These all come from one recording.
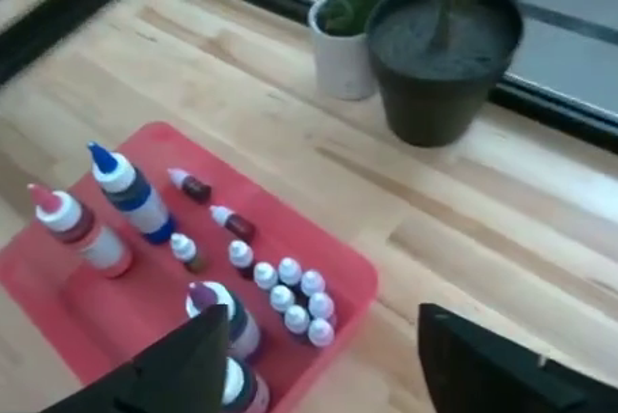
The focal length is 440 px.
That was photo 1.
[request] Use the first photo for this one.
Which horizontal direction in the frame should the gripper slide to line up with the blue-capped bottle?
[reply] Left.
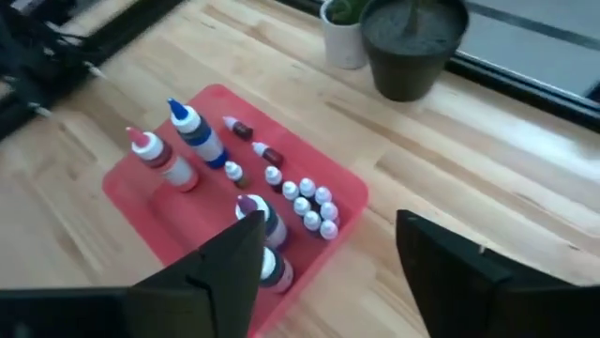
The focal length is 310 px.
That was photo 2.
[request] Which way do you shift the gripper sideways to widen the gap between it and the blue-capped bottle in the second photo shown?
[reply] Right.
